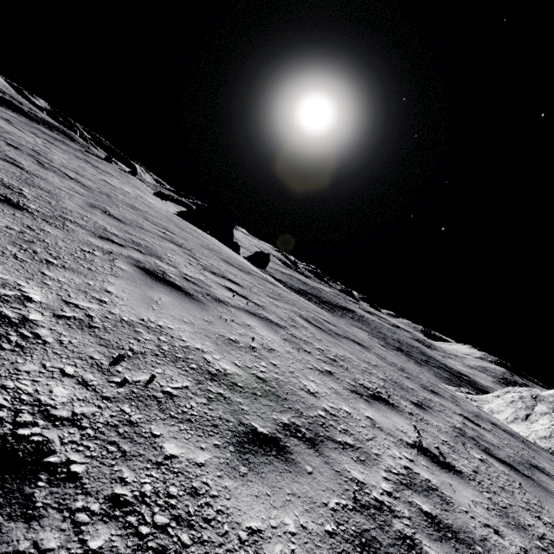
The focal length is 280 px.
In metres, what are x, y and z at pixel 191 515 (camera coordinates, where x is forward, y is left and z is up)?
(1.13, 0.35, -0.97)

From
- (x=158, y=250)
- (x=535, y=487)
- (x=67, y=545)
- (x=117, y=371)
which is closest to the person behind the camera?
(x=67, y=545)

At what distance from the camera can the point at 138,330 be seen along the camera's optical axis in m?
2.30

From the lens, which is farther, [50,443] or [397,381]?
[397,381]

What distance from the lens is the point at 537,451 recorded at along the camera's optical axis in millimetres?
7141

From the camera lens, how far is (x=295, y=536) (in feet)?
4.18

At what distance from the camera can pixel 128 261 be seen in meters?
3.93

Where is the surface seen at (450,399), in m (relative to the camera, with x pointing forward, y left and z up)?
(7.31, -4.58, -3.23)

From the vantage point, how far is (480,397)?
19766mm

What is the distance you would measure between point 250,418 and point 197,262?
17.1ft

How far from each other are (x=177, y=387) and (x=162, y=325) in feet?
2.96

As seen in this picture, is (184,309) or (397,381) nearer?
(184,309)

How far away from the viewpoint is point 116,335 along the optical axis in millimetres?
2070

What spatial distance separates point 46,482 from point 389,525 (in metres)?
1.78

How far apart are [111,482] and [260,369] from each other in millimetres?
1751

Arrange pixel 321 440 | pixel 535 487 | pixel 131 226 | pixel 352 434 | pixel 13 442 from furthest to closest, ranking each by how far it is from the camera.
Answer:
pixel 131 226 → pixel 535 487 → pixel 352 434 → pixel 321 440 → pixel 13 442

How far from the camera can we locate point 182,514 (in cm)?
112

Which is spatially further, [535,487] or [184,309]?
[535,487]

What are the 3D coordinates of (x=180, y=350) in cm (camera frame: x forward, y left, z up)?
(234, 82, -62)

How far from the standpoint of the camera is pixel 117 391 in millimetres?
1556

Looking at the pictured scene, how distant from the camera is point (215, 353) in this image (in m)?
2.61

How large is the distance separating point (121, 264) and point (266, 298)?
151 inches

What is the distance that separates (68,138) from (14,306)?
6742cm
